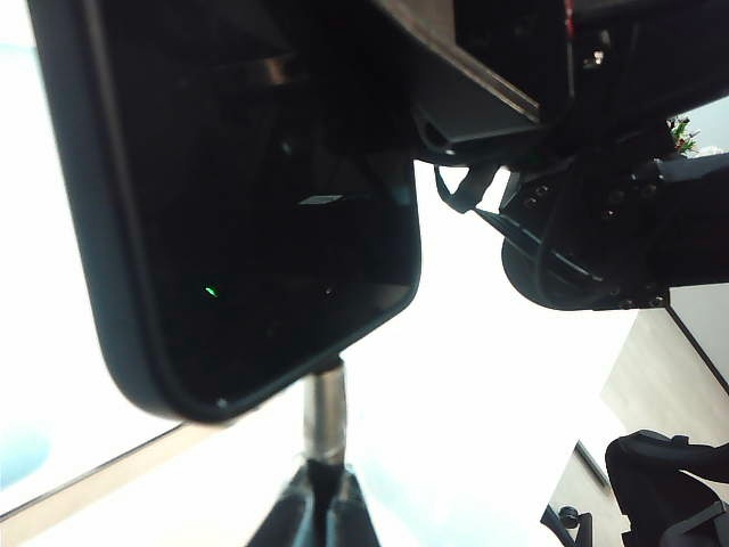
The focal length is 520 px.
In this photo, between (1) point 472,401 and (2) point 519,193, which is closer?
(2) point 519,193

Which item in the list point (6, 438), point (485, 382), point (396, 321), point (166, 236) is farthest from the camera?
point (485, 382)

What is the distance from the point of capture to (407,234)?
0.380 feet

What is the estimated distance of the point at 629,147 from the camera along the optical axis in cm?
20.5

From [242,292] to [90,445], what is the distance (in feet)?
0.573

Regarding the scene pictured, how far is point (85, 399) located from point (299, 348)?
0.572 ft

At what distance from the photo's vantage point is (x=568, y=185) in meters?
0.217

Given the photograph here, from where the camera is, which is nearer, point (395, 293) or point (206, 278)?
point (206, 278)

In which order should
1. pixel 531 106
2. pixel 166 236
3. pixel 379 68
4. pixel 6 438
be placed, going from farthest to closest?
pixel 6 438 > pixel 531 106 > pixel 379 68 > pixel 166 236

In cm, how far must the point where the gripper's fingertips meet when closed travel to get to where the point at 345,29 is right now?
8.4

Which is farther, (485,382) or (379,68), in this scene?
(485,382)

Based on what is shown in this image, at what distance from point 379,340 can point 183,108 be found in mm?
341

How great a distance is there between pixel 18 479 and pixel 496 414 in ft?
1.174

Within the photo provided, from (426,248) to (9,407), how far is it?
1.285 ft

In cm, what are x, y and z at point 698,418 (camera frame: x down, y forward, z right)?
(71.8, 259.1, 161.9)

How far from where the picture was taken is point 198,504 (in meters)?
0.241

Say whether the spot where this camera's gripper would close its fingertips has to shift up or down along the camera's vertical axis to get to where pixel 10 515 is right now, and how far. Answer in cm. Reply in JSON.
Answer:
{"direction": "down", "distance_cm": 4.7}

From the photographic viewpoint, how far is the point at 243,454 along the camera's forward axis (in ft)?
0.886

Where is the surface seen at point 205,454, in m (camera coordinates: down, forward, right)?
(0.088, 0.256, -0.083)

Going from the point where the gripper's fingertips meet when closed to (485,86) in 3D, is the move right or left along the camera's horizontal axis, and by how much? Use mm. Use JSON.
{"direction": "right", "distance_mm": 34}

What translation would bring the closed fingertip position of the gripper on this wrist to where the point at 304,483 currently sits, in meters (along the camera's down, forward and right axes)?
(-0.002, -0.007, -0.003)

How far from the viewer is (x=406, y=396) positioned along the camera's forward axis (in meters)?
0.383

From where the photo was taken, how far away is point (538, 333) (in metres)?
0.602

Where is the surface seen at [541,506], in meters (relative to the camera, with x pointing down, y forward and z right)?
(0.188, 0.423, 0.136)

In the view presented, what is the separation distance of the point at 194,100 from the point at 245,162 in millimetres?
11

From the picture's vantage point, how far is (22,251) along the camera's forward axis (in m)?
0.230

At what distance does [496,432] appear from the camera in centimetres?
43.6
